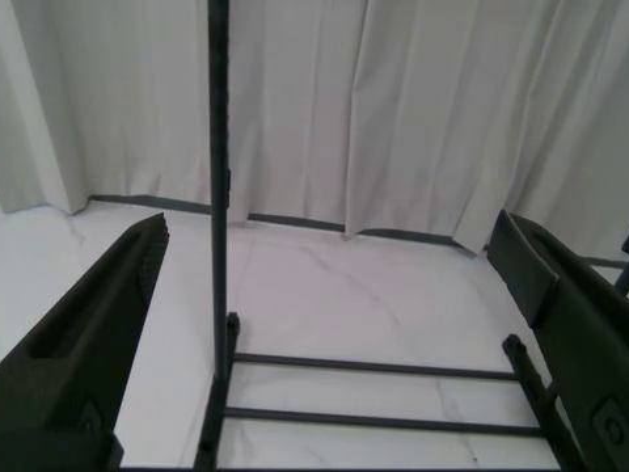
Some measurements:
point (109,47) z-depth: 1.2 m.
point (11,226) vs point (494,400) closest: Point (494,400).
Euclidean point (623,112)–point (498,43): 0.4 m.
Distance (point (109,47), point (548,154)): 1.3 m.
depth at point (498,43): 1.2 m.
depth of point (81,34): 1.2 m.
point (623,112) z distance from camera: 1.2 m.
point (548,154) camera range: 1.2 m.
